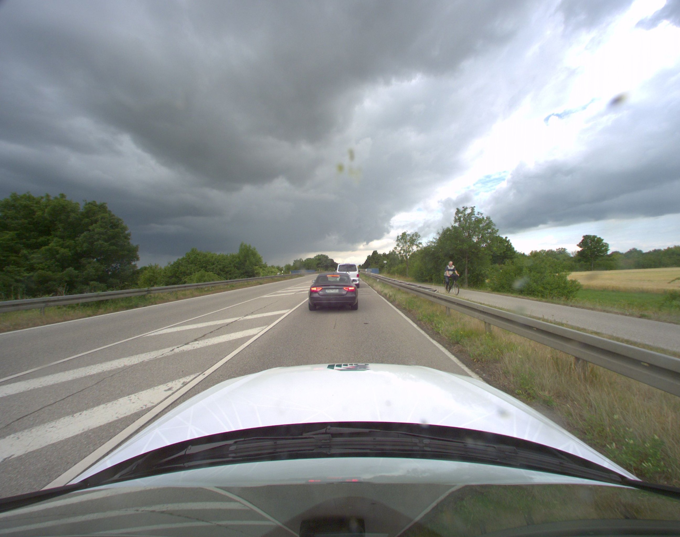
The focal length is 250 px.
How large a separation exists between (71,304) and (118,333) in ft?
15.3

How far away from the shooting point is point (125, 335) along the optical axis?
6.13 meters

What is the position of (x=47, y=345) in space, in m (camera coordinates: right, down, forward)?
(-6.27, 1.63, 5.38)

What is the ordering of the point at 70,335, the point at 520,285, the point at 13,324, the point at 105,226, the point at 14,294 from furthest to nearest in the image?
the point at 105,226
the point at 14,294
the point at 520,285
the point at 13,324
the point at 70,335

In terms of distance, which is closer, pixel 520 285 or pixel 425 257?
pixel 520 285

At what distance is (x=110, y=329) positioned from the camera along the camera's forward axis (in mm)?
6785

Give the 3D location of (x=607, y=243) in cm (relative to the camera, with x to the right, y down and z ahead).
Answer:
(6156, -554, 5961)

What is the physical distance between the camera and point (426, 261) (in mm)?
25928

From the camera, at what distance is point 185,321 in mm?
7727

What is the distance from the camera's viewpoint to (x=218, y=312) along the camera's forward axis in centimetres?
925

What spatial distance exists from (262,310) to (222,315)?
52.5 inches

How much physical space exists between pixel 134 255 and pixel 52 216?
17.5ft

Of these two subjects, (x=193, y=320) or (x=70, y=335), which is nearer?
(x=70, y=335)

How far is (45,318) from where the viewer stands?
7938 millimetres

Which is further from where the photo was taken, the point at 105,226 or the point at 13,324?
the point at 105,226

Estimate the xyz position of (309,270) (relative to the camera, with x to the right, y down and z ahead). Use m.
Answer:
(-9.93, 1.12, 71.36)

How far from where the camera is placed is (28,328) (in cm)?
710

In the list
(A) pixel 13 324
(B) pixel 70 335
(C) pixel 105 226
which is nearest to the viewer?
(B) pixel 70 335

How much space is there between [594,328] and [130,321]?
501 inches

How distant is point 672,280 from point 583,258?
234 feet

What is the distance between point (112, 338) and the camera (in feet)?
19.4

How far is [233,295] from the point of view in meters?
15.7

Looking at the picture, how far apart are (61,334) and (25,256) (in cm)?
1831
